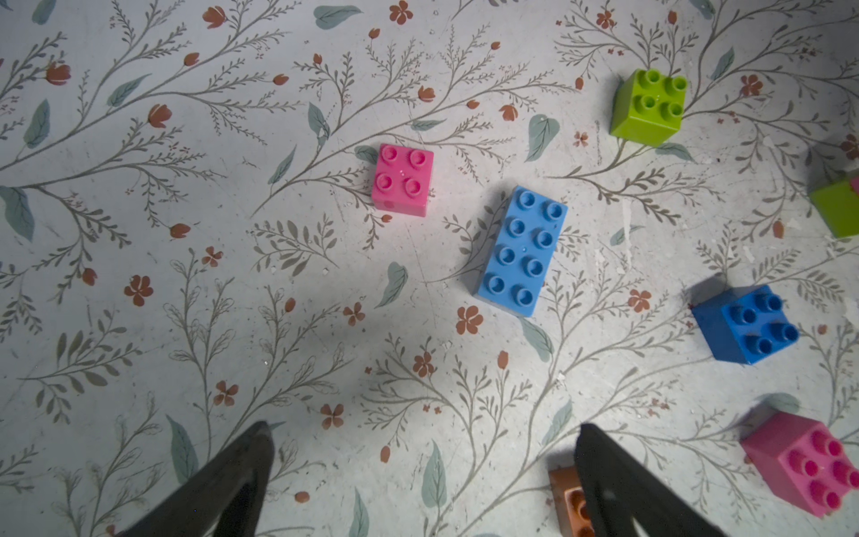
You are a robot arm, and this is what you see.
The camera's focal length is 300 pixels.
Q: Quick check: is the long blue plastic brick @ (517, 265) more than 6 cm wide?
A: no
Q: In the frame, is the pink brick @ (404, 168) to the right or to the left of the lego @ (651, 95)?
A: left
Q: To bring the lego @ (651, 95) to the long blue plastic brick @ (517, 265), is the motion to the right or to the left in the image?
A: left
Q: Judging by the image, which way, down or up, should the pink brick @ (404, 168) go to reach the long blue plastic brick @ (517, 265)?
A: down
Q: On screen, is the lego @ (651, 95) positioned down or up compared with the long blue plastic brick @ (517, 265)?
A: up
